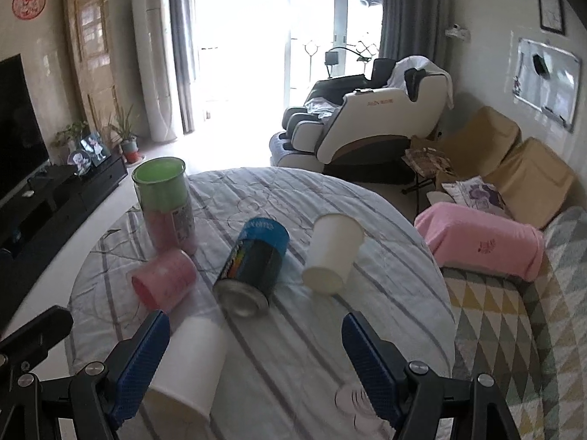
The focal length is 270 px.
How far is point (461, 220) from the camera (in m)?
0.659
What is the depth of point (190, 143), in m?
2.436
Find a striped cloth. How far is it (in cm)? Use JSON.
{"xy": [293, 435], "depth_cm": 19.8}
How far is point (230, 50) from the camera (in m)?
2.536
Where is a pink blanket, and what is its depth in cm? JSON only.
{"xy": [463, 237], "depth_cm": 66.1}
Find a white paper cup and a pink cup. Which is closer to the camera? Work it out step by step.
White paper cup: pixel (336, 233), depth: about 31.5 cm
Pink cup: pixel (164, 280), depth: about 27.3 cm
Compare the depths: 27.3 < 31.5
Closer: pink cup
